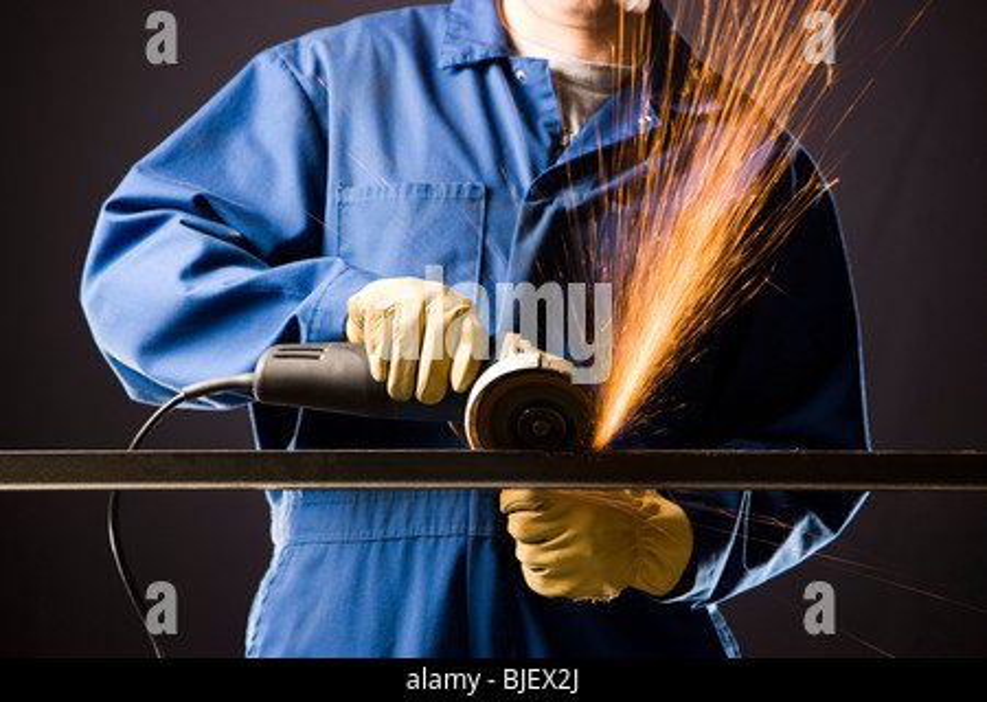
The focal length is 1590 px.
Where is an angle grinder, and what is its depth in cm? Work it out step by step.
Pixel: (479, 413)
Edges: (246, 374), (593, 413)
Span in pixels = sqrt((593 - 246)**2 + (413 - 374)**2) = 349 px
True span ~ 26.8 cm
Depth = focal length * true span / span in pixels = 1590 * 26.8 / 349 = 122.1 cm
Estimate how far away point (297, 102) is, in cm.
157.8
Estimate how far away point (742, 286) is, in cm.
159.1
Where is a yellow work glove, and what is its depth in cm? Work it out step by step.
Pixel: (597, 540)
Edges: (507, 529), (691, 551)
Span in pixels = sqrt((691 - 507)**2 + (551 - 529)**2) = 185 px
True span ~ 16.7 cm
Depth = focal length * true span / span in pixels = 1590 * 16.7 / 185 = 143.5 cm
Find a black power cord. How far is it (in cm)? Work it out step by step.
Pixel: (117, 494)
Edges: (154, 654), (200, 382)
Span in pixels = sqrt((200 - 154)**2 + (654 - 382)**2) = 276 px
True span ~ 23.4 cm
Depth = focal length * true span / span in pixels = 1590 * 23.4 / 276 = 134.8 cm
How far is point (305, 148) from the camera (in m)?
1.562
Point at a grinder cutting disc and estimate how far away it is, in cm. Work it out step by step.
Pixel: (529, 406)
Edges: (468, 404), (593, 409)
Span in pixels = sqrt((593 - 468)**2 + (409 - 404)**2) = 125 px
True span ~ 9.6 cm
Depth = focal length * true span / span in pixels = 1590 * 9.6 / 125 = 122.1 cm
